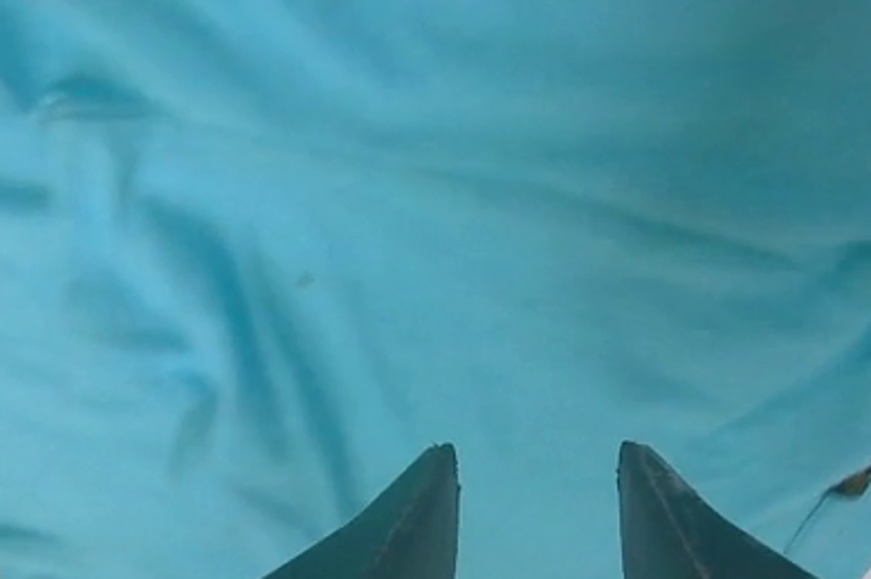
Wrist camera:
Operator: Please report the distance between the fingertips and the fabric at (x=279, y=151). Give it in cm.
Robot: 12.2
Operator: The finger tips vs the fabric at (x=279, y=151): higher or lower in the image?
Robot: lower
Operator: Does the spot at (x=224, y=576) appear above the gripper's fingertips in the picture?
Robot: no
